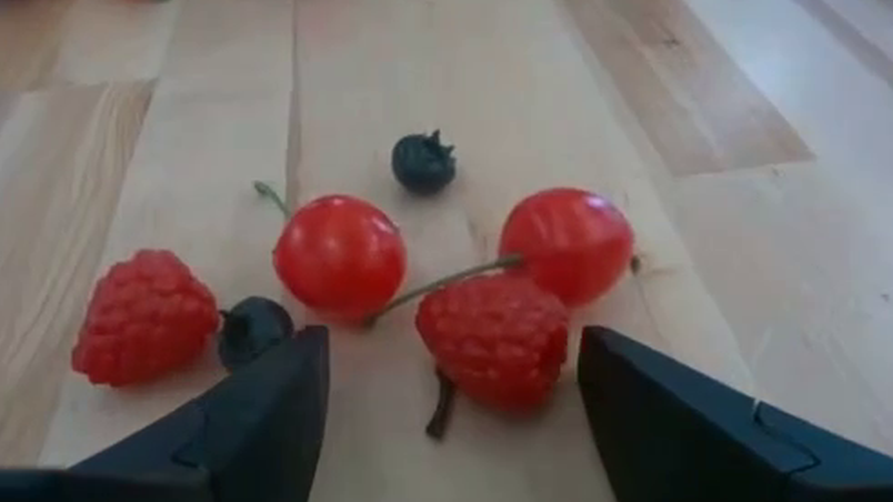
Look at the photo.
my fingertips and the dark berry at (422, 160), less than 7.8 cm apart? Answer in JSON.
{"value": true}

